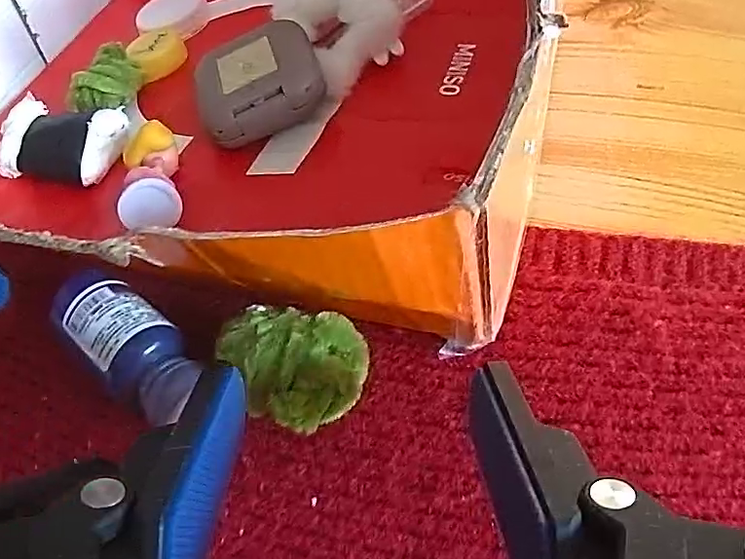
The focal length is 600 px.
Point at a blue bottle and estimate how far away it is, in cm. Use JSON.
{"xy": [105, 321], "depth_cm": 14.9}
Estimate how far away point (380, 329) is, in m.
0.16
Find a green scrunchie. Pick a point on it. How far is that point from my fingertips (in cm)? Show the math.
Where the fingertips would meet: pixel (360, 388), depth: about 12.9 cm
Green scrunchie: pixel (306, 365), depth: about 13.7 cm
Ahead = object depth - fingertip depth = 13.7 - 12.9 = 0.8 cm
Right of the fingertips: about -1.2 cm
Down from the fingertips: about -0.3 cm
Distance = sqrt(ahead^2 + right^2 + down^2) = sqrt(0.8^2 + (-1.2)^2 + (-0.3)^2) = 1.5 cm
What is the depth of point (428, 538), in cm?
12.4
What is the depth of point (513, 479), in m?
0.08
